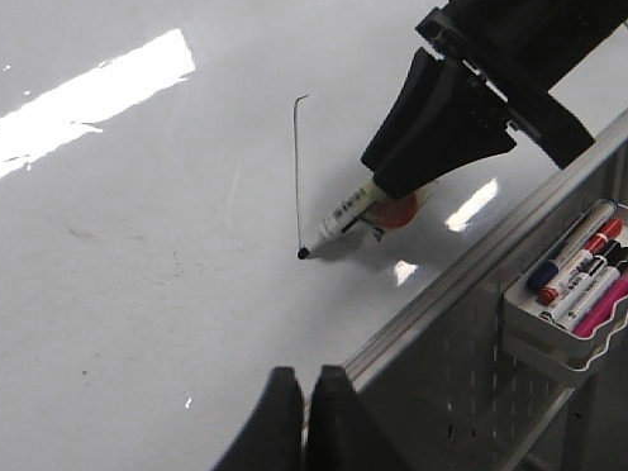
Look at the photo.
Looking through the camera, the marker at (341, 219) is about 371 millimetres away.
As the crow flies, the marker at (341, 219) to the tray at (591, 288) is 344 millimetres.
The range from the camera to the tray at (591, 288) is 601 millimetres.
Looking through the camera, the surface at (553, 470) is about 1127 millimetres away.
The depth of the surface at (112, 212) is 329 millimetres.
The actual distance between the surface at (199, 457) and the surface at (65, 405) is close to 68 millimetres.
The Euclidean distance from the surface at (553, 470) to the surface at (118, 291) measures 1040 millimetres.
